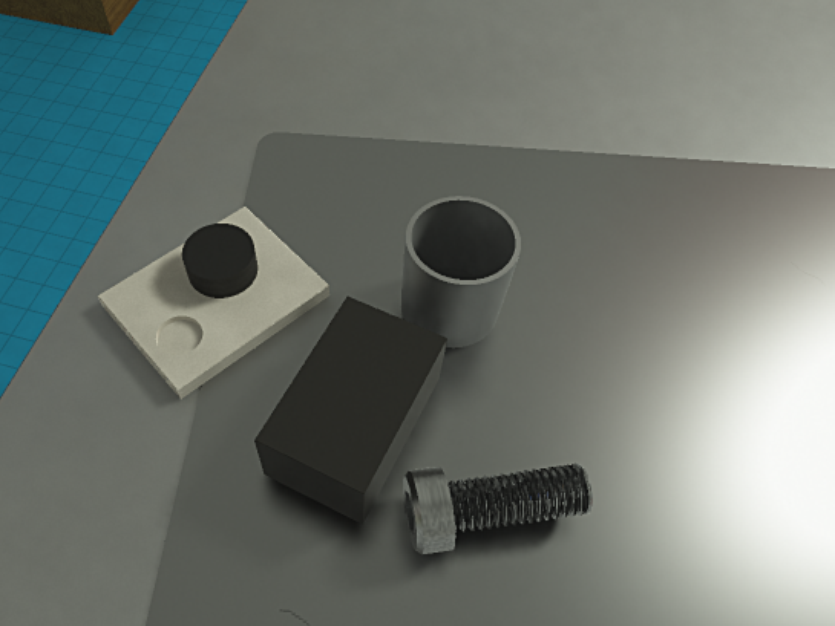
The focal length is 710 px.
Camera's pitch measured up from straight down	35°
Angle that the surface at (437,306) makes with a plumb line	1°
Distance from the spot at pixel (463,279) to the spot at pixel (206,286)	12 centimetres
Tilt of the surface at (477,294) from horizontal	89°
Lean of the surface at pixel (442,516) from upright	61°
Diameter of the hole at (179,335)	2 centimetres
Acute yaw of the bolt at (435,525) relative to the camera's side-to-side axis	11°
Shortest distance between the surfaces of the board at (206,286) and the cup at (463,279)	3 centimetres
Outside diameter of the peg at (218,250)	3 centimetres
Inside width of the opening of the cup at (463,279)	4 centimetres
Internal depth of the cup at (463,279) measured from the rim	5 centimetres
